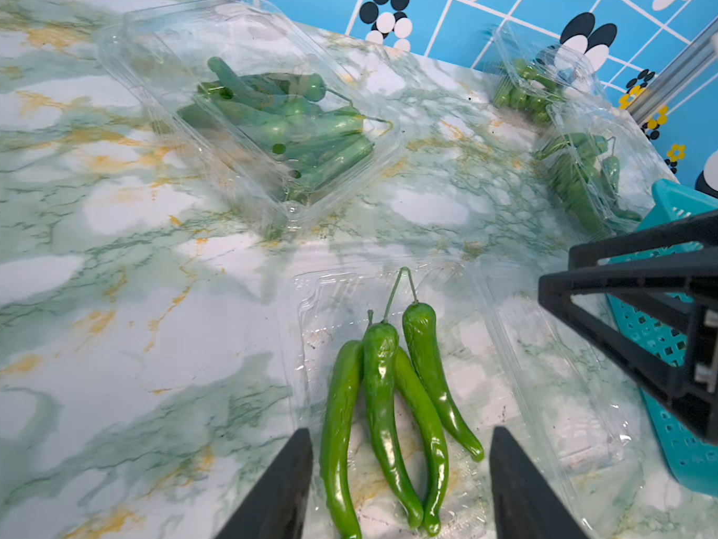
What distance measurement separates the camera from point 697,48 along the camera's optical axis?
57.3 centimetres

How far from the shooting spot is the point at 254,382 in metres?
0.223

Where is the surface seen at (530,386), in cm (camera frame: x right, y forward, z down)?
(14.1, 28.0, 8.9)

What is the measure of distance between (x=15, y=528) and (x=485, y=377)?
0.867 feet

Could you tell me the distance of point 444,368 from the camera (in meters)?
0.265

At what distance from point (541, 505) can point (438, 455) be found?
158 millimetres

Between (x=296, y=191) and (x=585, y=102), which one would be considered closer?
(x=296, y=191)

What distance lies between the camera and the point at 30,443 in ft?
0.604

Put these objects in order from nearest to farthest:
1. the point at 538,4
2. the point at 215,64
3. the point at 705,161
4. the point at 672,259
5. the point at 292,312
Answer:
the point at 672,259 < the point at 292,312 < the point at 215,64 < the point at 538,4 < the point at 705,161

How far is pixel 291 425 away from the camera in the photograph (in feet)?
0.717

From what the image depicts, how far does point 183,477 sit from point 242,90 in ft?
0.754

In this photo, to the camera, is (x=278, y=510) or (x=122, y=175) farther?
(x=122, y=175)

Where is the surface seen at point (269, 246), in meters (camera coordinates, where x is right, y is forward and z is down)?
(-0.064, 0.266, -0.017)

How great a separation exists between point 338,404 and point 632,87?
2.721 feet

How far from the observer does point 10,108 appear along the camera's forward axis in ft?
0.835

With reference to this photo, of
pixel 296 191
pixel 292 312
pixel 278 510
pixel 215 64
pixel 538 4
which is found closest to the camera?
pixel 278 510

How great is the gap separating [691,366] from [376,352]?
0.148m

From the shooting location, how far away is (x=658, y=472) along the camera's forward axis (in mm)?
279

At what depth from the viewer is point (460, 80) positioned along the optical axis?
0.475 meters

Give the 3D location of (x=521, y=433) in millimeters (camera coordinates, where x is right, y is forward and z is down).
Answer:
(123, 259, 114)

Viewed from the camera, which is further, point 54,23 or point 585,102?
point 585,102

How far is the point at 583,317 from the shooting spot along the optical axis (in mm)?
155

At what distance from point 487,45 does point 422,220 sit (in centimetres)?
35.8
